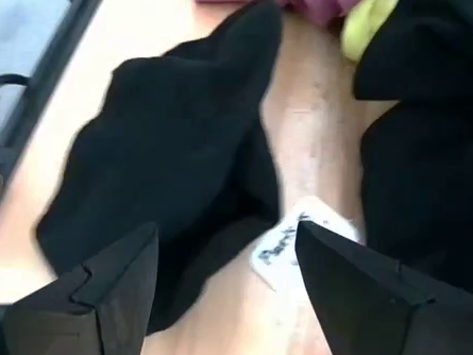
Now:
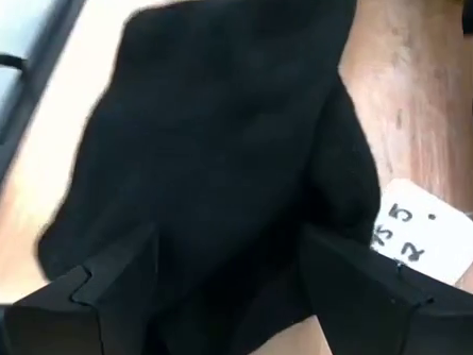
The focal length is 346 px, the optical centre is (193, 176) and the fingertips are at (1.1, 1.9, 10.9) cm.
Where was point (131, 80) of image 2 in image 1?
[116, 111]
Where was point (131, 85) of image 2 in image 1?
[116, 114]
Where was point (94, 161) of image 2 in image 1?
[81, 166]
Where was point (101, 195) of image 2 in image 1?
[89, 191]
